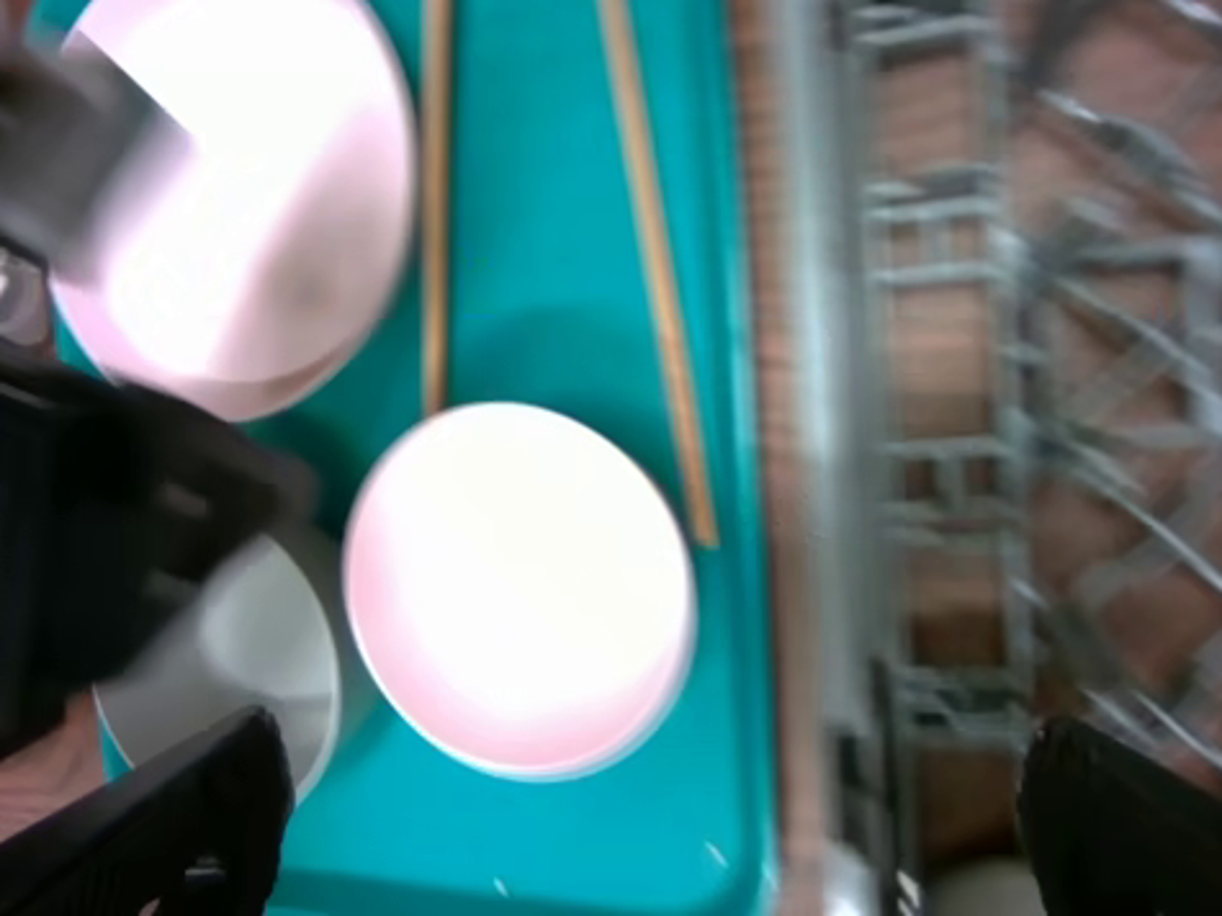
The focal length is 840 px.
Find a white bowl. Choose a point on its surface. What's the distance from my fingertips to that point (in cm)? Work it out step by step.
Where the fingertips would meet: at (649, 756), depth ≈ 9.5 cm
White bowl: at (518, 587), depth ≈ 30.3 cm
Ahead = object depth − fingertip depth = 30.3 − 9.5 = 20.8 cm
Right of the fingertips ≈ -4.8 cm
Down from the fingertips ≈ 1.5 cm
Total distance = √(ahead² + right² + down²) = √(20.8² + (-4.8)² + 1.5²) = 21.4 cm
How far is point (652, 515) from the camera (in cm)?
28.4
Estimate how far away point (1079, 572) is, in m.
0.255
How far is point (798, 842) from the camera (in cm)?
29.1
